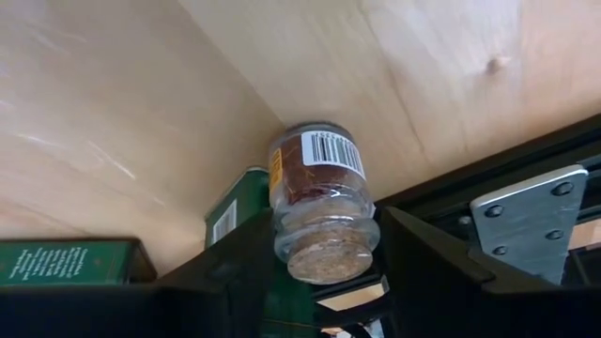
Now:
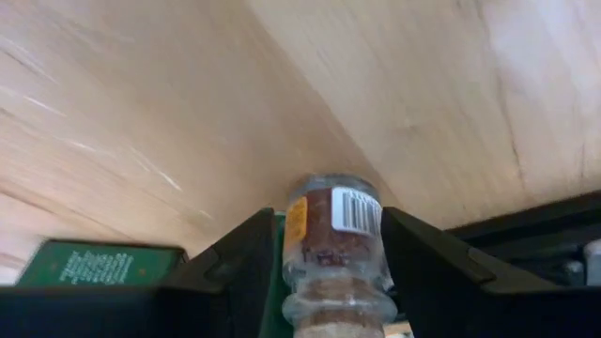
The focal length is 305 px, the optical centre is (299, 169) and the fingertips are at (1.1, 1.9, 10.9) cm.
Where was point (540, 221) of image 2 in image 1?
[440, 186]
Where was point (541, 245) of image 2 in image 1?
[442, 206]
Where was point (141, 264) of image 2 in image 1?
[96, 256]
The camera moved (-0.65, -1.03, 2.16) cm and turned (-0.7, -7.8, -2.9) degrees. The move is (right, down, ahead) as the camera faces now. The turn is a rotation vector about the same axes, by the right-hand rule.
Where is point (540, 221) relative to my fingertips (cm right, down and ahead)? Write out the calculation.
Same point in image 1: (440, 186)
Lens distortion: small
Corrected for the turn = (440, 186) rotated by (0.7, 7.8, 2.9) degrees = (493, 192)
Shift in x = 493 − 540 = -47 px
Pixels from centre = 493 − 299 = 194 px
Depth = (focal length × move right − pixels from centre × move ahead) / shift = (305 × (-0.65) − 194 × 2.16) / (-47) = (-198.25 − 419.04) / (-47) = -617.29 / (-47) = 13.1 cm
Right of the camera ≈ 10.5 cm
Down from the camera ≈ 2.3 cm
Offset = (right, down, depth) − fingertips = (10.5, 2.3, 13.1) − (1.1, 1.9, 10.9) = (9.4, 0.4, 2.2) cm
Between the fingers? no
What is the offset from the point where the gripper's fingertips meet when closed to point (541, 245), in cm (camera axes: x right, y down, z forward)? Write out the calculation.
Same point in image 1: (442, 206)
Lens distortion: small
Corrected for the turn = (442, 206) rotated by (0.7, 7.8, 2.9) degrees = (494, 214)
Shift in x = 494 − 541 = -47 px
Pixels from centre = 494 − 299 = 195 px
Depth = (focal length × move right − pixels from centre × move ahead) / shift = (305 × (-0.65) − 195 × 2.16) / (-47) = (-198.25 − 421.2) / (-47) = -619.45 / (-47) = 13.2 cm
Right of the camera = (x − centre x) × depth / focal length = (541 − 299) × 13.2 / 305 = 10.5 cm
Down from the camera = (y − centre y) × depth / focal length = (245 − 169) × 13.2 / 305 = 3.3 cm
Offset = (right, down, depth) − fingertips = (10.5, 3.3, 13.2) − (1.1, 1.9, 10.9) = (9.4, 1.4, 2.3) cm
Between the fingers? no
